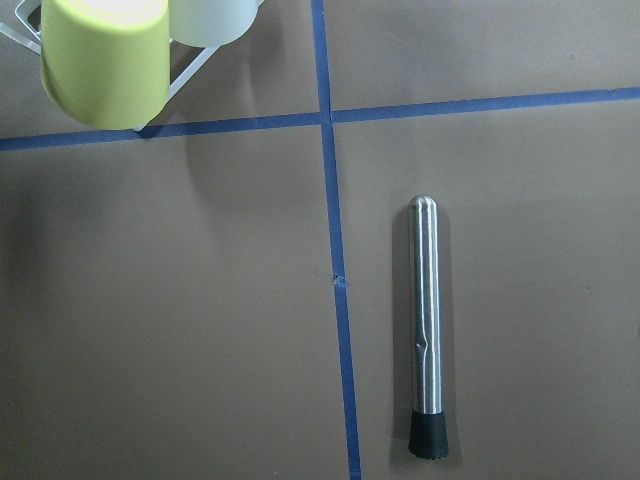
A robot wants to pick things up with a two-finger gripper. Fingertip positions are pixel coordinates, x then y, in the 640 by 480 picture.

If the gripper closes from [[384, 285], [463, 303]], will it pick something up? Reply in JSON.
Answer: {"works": true}

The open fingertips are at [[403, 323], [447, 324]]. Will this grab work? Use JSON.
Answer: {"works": true}

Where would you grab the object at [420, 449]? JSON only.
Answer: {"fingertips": [[397, 325], [452, 325]]}

